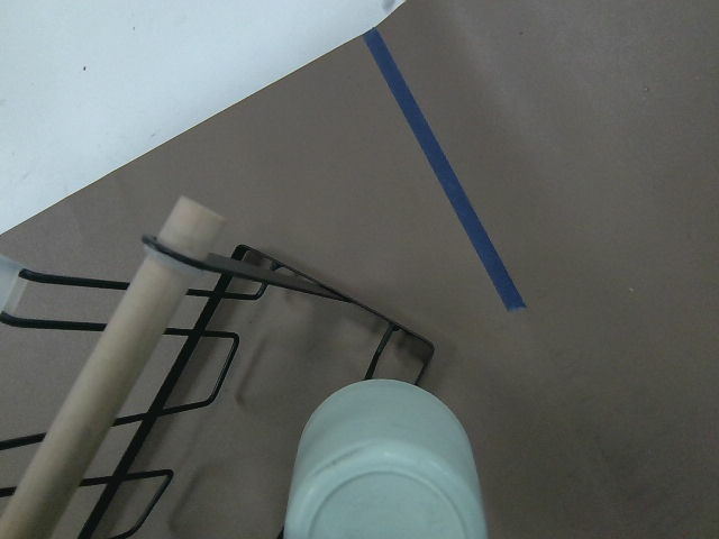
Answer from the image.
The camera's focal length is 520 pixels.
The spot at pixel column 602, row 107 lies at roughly 299 mm from the camera.
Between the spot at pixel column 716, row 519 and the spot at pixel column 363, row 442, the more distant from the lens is the spot at pixel column 716, row 519.
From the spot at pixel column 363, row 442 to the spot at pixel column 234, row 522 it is 197 mm.
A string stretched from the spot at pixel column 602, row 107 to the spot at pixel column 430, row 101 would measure 98 mm.
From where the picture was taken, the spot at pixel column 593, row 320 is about 286 mm away.
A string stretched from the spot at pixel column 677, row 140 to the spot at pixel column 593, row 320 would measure 111 mm.
